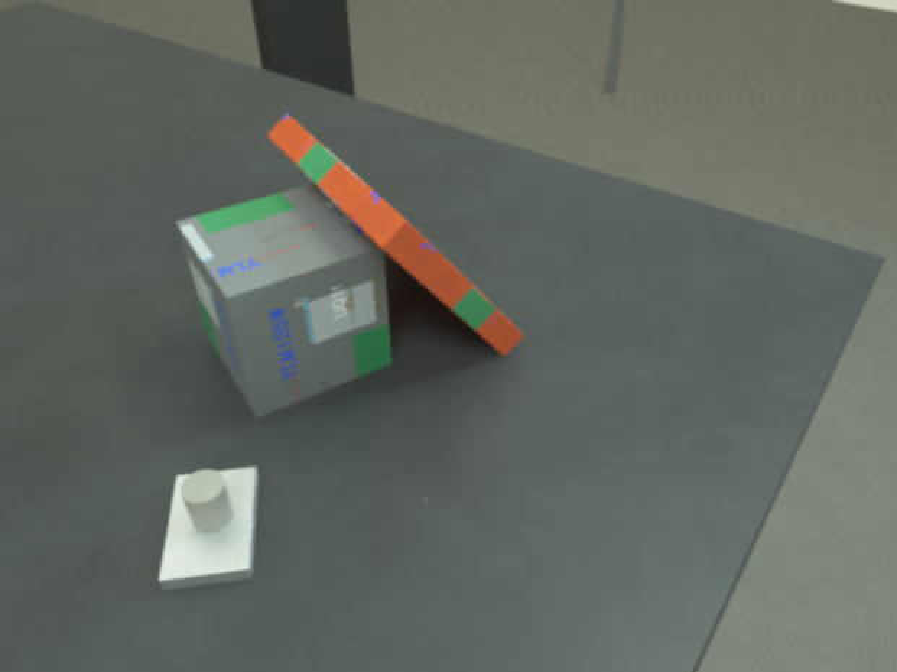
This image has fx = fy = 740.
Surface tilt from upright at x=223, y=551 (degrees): 90
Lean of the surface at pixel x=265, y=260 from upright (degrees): 90
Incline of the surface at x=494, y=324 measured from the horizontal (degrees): 90
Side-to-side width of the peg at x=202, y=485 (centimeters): 2.1
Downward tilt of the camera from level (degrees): 40
